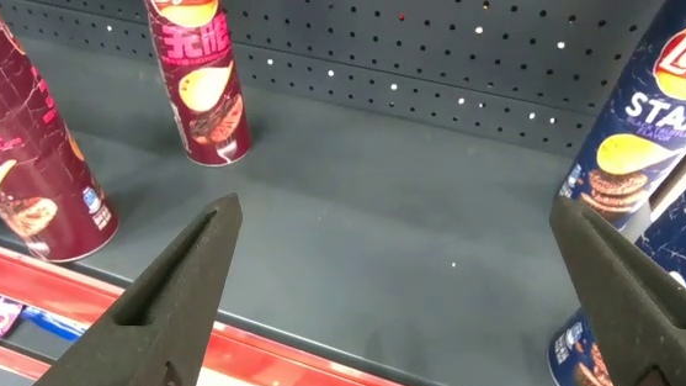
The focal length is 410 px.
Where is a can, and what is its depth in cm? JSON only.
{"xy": [187, 22], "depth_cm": 29.1}
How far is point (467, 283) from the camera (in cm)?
31.5
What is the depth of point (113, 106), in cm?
45.8
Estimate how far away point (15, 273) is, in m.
0.319
